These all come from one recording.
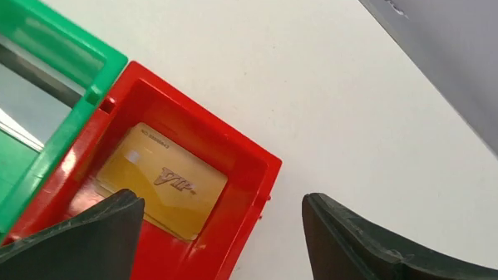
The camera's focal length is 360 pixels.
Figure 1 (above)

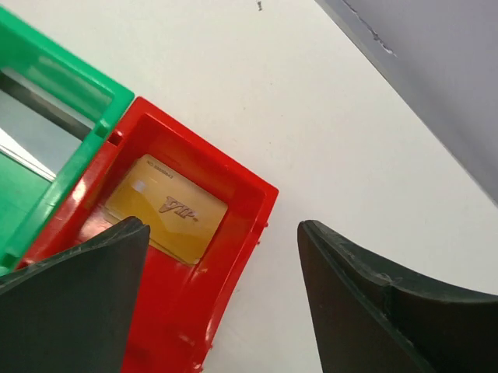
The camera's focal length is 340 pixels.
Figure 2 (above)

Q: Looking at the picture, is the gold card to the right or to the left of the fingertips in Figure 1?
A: Left
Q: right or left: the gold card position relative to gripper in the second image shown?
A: Left
